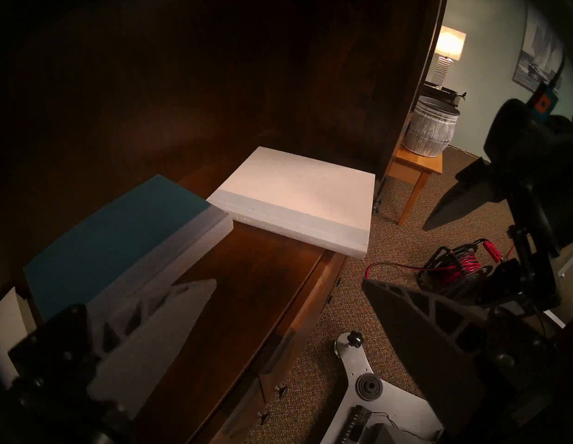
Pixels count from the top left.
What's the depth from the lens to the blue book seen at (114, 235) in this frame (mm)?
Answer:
255 millimetres
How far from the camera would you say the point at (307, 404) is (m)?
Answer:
0.754 metres
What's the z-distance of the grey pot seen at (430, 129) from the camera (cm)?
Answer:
107.9 centimetres
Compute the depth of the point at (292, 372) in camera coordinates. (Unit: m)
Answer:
0.830 metres
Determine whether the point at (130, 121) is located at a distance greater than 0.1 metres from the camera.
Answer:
yes
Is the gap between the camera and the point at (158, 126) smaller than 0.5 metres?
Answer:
yes
